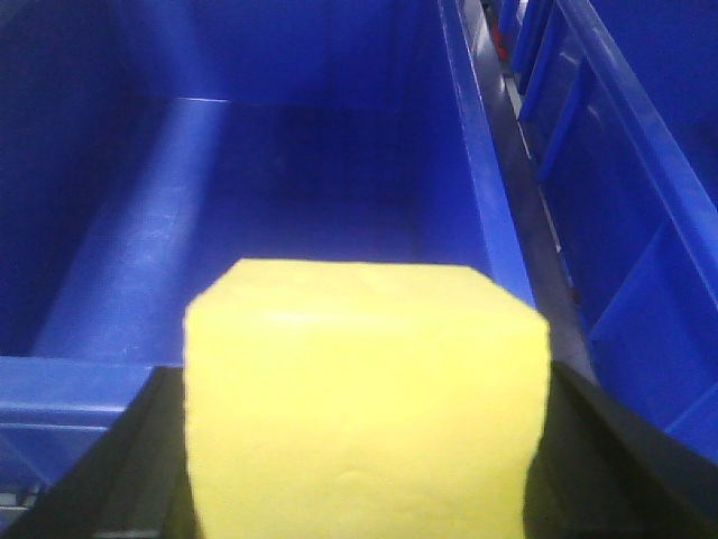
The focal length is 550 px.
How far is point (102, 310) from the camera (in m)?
0.42
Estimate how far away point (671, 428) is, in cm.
29.9
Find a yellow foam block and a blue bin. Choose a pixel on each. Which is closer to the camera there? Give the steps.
Yellow foam block: pixel (366, 404), depth: about 7.5 cm
Blue bin: pixel (77, 383), depth: about 21.1 cm
Comparison: 7.5 < 21.1
Closer to the camera: yellow foam block
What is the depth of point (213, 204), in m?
0.50
